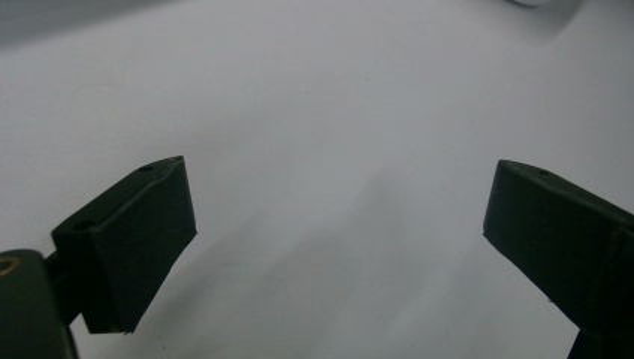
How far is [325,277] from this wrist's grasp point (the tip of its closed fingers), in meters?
0.032

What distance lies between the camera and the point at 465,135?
0.571 ft

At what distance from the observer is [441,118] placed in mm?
177

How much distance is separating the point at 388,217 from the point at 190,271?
8.1 centimetres

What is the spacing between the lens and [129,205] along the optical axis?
0.068 meters

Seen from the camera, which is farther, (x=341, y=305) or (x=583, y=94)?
(x=583, y=94)

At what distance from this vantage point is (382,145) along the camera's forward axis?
15.9 cm

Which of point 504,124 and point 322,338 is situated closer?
point 322,338

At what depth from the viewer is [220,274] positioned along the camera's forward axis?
114 millimetres

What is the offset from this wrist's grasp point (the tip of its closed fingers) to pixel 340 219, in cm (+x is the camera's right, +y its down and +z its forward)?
(0.0, 1.0, 2.2)

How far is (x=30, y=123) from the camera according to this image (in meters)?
0.131

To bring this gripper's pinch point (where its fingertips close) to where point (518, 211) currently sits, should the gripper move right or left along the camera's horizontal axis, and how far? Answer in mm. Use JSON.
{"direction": "right", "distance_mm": 42}

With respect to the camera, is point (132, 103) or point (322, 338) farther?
point (132, 103)

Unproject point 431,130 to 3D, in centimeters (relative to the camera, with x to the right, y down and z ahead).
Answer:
(6.1, -2.5, 17.1)

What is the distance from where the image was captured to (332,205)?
0.137 metres

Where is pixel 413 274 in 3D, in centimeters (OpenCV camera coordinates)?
(3.9, 3.8, 12.7)

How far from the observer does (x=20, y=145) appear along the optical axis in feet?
0.412

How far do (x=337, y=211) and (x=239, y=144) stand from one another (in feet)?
0.173

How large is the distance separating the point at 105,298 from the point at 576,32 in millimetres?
342

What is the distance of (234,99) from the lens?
0.158 metres

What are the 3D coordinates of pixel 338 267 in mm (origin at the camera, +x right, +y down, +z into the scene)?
(9, 34, 123)

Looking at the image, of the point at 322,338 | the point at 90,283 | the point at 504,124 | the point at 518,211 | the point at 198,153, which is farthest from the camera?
the point at 504,124

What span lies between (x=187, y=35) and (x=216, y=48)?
18 millimetres

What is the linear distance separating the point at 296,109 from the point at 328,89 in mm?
24

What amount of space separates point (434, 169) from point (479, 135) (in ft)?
0.135

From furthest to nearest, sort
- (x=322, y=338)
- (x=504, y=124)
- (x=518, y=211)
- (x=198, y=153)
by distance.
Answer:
(x=504, y=124), (x=198, y=153), (x=322, y=338), (x=518, y=211)

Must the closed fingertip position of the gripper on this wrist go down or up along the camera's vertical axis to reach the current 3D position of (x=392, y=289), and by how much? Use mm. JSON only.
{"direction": "down", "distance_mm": 35}
